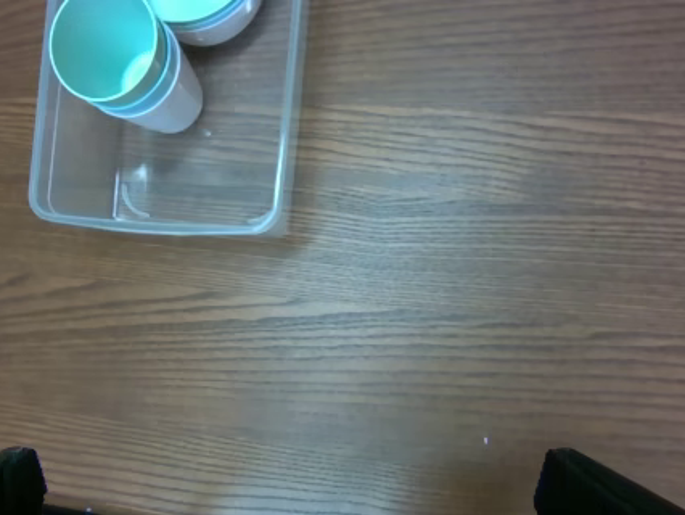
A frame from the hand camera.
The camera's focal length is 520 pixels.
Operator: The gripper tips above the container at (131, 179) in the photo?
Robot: no
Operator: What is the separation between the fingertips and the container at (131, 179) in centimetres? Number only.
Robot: 41.3
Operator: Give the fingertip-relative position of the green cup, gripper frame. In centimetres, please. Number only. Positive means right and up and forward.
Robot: (-12.8, 7.6, 33.5)
